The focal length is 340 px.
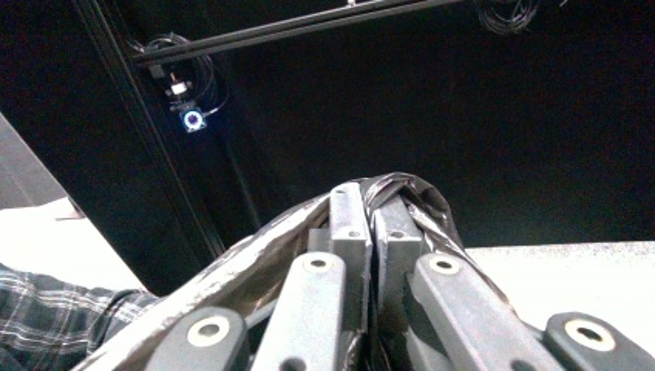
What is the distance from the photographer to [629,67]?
0.850 meters

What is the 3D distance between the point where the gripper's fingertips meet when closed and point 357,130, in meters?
1.003

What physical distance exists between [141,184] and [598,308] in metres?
1.406

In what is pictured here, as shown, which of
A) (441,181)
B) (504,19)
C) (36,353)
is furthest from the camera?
(441,181)

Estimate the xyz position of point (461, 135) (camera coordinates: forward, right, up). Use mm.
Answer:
(1030, 412, 154)

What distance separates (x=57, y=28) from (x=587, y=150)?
4.835 feet

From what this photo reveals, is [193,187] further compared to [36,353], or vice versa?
[193,187]

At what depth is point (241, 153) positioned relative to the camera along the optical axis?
124.1cm

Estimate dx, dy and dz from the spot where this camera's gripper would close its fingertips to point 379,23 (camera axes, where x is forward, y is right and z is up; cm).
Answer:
(80.1, 13.4, 44.7)

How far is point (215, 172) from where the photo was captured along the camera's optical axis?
1.277 m

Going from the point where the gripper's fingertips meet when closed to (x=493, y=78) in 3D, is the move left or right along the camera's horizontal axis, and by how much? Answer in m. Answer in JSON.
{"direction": "right", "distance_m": 0.454}

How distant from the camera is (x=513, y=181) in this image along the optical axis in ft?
3.515

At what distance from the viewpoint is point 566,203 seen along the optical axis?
1.074 metres

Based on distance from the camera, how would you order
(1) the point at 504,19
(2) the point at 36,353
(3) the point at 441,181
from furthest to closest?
(3) the point at 441,181 > (1) the point at 504,19 > (2) the point at 36,353

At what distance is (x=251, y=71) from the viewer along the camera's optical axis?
1.062 m

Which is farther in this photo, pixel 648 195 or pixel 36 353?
pixel 648 195

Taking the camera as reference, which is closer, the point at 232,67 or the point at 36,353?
the point at 36,353

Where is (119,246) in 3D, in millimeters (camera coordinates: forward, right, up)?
(1006, -625, -185)

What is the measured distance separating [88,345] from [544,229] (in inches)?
50.00

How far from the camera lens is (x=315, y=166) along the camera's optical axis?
1202mm

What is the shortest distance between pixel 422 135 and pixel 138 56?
888 mm

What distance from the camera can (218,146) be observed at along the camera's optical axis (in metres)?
1.234

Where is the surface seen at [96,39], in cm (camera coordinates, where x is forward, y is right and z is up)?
(92.5, -64.0, 40.5)

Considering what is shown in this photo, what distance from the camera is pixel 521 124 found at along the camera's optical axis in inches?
38.40

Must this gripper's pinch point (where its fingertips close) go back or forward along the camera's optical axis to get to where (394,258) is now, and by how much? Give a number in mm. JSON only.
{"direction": "back", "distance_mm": 32}

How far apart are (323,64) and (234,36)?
0.867 ft

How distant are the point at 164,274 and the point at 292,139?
25.65 inches
